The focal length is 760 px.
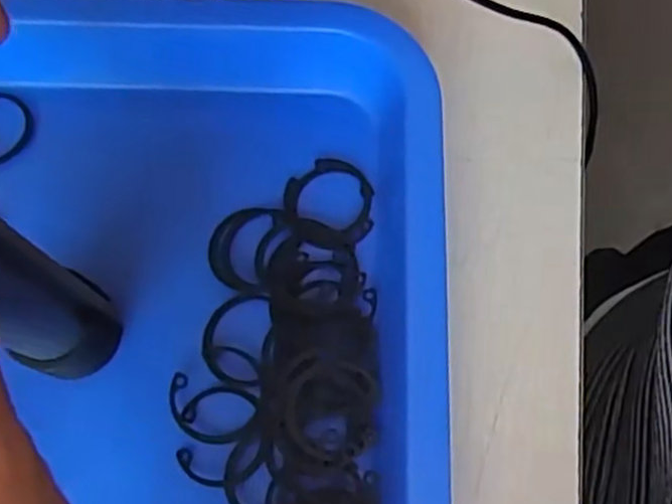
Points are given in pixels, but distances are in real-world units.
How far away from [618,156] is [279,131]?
0.91 m

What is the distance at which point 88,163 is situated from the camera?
0.33 m

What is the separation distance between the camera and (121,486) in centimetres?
28.1

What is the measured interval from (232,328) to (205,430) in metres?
0.04

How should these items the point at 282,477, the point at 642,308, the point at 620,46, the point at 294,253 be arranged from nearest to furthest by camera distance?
the point at 282,477
the point at 294,253
the point at 642,308
the point at 620,46

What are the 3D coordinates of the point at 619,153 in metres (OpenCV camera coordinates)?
(0.423, -0.147, 1.110)

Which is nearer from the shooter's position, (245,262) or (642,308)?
(245,262)

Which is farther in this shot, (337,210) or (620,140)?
(620,140)

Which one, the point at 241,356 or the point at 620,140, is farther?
the point at 620,140

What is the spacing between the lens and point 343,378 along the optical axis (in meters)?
0.28

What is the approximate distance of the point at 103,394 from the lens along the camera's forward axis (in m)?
0.29

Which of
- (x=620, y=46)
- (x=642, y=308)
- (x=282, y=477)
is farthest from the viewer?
(x=620, y=46)

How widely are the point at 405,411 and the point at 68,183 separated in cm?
16.9

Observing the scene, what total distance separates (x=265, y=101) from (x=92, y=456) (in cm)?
15.8

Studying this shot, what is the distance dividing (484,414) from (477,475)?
23mm

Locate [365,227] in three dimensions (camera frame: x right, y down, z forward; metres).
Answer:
(0.012, -0.010, 0.306)

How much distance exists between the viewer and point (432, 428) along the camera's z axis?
10.66 inches

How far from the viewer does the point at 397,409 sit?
27.7cm

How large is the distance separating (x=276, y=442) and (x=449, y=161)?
0.14 metres

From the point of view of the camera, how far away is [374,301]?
0.966 ft

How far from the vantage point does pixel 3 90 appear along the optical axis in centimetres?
32.8

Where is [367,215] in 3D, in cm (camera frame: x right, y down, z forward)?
(1.3, -1.5, 30.9)

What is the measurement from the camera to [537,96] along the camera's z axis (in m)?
0.33
